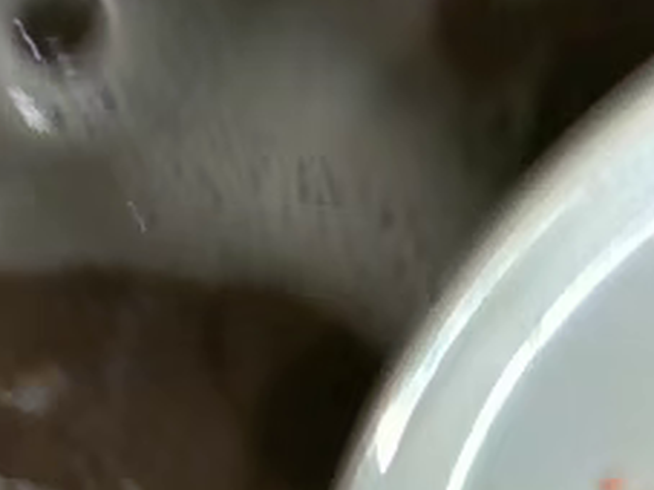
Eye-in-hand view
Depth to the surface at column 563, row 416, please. Approximately 0.120 metres.
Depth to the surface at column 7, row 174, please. Approximately 0.138 metres.
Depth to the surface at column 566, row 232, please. Approximately 0.118 metres.
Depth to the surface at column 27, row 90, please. Approximately 0.136 metres.
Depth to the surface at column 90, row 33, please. Approximately 0.134 metres.
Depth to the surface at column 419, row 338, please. Approximately 0.127 metres.
